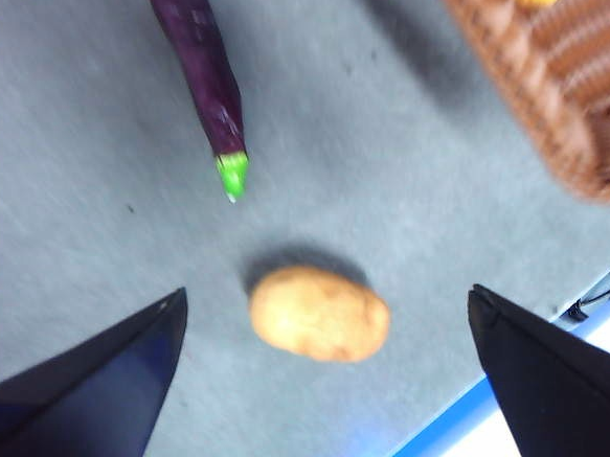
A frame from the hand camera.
how far do my fingers have to go to hit the potato at (308, 311), each way
(Unit: centimetres) Number only. Count right and up and forward as positive.
Answer: (-1.3, -9.0, 13.4)
Could you tell me how far to the left or right the wicker basket at (570, 64) is from the fingers? (Unit: centimetres) Number only. Positive means right.
Answer: 14.6
Please report the up or down distance, in the wrist camera image, between the gripper's pointing line and the wicker basket at (570, 64). (Unit: centimetres) Number only. Count up as positive.
Answer: 5.1
How much farther forward along the gripper's axis is the wicker basket at (570, 64) than the fingertips? (Unit: centimetres) Number only.
Answer: 18.6
